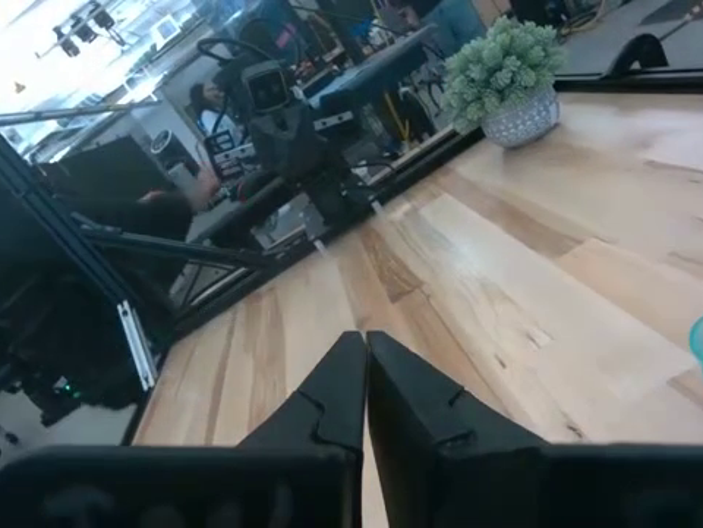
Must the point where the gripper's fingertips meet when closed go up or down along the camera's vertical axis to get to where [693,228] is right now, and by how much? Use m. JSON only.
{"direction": "up", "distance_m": 0.044}

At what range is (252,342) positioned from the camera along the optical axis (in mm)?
606

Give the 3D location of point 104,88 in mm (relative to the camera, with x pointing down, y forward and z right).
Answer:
(-888, 2323, -1252)

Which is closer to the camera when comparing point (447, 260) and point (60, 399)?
point (447, 260)

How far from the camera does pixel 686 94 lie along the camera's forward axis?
498 millimetres

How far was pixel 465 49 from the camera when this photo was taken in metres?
0.597

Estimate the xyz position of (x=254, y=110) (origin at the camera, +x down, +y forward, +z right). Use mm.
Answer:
(-200, 617, -128)

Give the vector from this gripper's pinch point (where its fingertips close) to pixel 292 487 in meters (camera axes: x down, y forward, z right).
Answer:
(-0.002, -0.074, -0.007)

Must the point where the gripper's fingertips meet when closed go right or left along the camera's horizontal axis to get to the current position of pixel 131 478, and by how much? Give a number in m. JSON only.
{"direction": "left", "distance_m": 0.019}

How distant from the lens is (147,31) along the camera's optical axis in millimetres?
2295

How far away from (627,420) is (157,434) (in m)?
0.482

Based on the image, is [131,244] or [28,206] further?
[131,244]

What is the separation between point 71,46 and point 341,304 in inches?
95.58

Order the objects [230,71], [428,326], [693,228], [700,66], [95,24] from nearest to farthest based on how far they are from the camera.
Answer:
[693,228], [428,326], [700,66], [230,71], [95,24]

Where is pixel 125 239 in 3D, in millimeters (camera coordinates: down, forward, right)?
(-37, 715, -352)

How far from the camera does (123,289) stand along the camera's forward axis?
730 millimetres

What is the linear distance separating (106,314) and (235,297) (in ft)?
0.761

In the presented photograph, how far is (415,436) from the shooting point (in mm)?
69

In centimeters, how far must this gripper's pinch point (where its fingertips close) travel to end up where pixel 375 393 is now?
2.1

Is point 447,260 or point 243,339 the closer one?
point 447,260

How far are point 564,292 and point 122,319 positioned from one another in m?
0.640

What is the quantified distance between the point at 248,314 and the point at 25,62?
2.280 meters

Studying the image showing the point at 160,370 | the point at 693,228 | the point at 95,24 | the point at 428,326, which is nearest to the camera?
the point at 693,228

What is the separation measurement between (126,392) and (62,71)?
7.114 ft

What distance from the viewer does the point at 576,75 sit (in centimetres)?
66.9

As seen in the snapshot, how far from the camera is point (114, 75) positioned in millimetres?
2329

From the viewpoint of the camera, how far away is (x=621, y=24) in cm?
331.9
